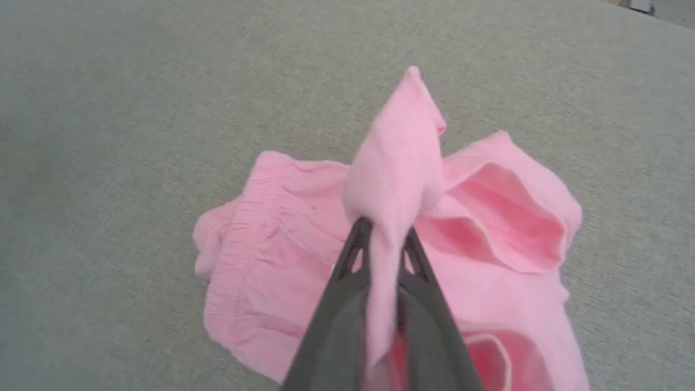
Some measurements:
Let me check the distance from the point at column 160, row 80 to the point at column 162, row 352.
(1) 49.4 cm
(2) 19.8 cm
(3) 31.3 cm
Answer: (2)
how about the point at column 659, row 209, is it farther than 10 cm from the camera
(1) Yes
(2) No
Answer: (1)
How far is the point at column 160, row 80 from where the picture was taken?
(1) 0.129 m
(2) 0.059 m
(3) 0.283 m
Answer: (3)
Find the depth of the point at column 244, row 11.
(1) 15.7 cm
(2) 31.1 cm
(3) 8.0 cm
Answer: (2)
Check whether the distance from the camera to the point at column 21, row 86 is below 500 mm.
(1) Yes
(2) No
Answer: (1)
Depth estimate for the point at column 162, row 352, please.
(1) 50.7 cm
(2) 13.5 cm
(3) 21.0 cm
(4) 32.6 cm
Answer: (3)
